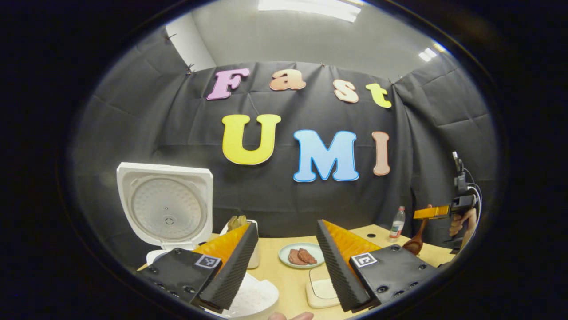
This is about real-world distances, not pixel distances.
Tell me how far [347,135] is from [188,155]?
97.7 cm

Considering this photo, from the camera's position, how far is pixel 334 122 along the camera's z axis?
805 millimetres

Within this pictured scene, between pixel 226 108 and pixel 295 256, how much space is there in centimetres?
101.4

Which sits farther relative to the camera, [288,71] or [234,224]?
[288,71]

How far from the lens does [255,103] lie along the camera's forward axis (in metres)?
0.819

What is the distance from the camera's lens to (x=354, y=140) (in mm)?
782

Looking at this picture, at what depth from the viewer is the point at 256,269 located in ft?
1.357

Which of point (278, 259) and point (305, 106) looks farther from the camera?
point (305, 106)

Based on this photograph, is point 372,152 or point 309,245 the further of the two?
point 372,152

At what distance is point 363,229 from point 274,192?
2.104ft

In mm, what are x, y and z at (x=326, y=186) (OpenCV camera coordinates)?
(238, 146, 769)

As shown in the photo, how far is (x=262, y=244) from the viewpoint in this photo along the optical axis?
2.131ft

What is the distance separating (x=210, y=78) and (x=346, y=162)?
1211 mm

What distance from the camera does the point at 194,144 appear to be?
74.2 cm

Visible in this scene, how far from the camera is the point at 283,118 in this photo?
81.4cm

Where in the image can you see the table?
(284, 275)

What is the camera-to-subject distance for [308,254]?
51.5 cm

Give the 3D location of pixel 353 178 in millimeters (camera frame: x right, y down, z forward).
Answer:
(402, 100, 752)

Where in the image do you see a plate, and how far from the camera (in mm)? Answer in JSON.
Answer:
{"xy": [301, 255], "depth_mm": 494}
